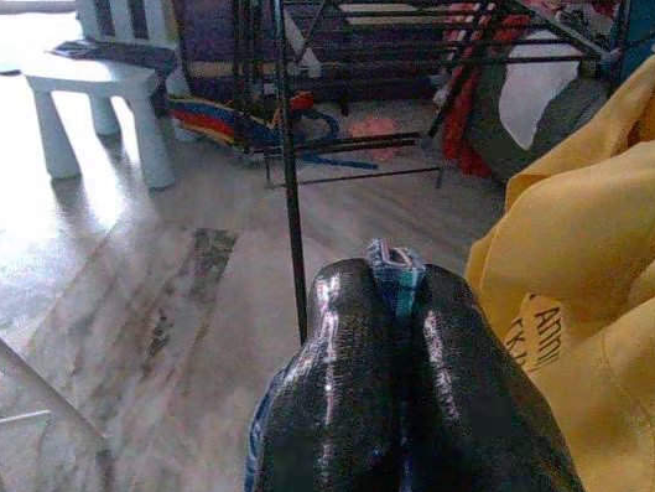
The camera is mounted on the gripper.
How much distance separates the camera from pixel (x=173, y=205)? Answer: 1.200 m.
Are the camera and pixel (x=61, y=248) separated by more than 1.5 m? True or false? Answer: False.
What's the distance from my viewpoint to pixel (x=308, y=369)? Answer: 0.064 m.
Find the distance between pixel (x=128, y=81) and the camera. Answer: 1.087 m.
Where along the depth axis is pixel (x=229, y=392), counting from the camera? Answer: 0.853 m.
